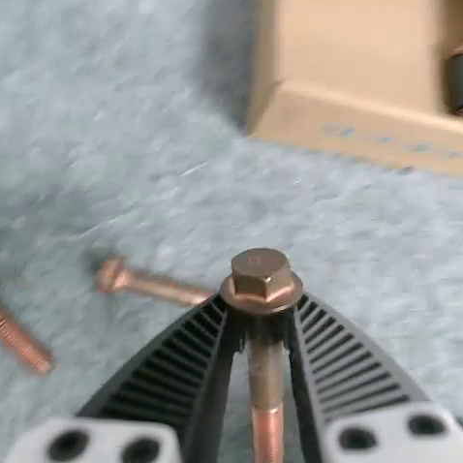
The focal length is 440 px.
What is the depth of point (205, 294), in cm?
20.7
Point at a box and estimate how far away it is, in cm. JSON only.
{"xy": [350, 70], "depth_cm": 27.1}
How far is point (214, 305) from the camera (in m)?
0.116
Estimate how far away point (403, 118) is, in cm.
21.1
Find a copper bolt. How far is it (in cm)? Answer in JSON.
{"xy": [115, 278], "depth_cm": 19.2}
